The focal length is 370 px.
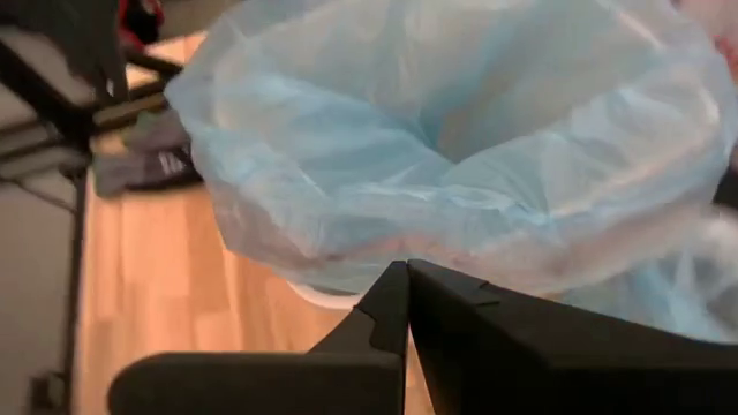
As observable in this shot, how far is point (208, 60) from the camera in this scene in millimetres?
203

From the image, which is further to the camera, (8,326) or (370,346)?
(8,326)

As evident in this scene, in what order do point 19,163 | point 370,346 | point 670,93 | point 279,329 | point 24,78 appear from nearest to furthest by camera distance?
point 370,346 → point 670,93 → point 279,329 → point 24,78 → point 19,163

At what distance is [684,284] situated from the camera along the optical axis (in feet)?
0.98

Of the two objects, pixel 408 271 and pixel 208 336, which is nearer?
pixel 408 271

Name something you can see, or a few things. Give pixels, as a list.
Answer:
- bag (462, 173)

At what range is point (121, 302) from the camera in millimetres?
459

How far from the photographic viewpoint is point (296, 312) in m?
0.43

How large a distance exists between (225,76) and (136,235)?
0.40 metres

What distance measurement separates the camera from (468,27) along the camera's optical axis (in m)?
0.23

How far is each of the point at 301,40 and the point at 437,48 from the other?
87 millimetres

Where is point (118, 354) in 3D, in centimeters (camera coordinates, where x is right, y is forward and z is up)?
(-29.3, 42.9, -16.7)

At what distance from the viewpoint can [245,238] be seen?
6.07 inches

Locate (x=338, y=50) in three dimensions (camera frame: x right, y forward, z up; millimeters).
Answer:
(-20, 236, 102)

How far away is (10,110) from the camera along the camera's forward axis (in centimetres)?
62.6

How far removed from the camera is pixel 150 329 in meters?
0.44

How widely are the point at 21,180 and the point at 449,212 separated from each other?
2.341 feet

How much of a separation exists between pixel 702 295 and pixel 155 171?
0.64 m
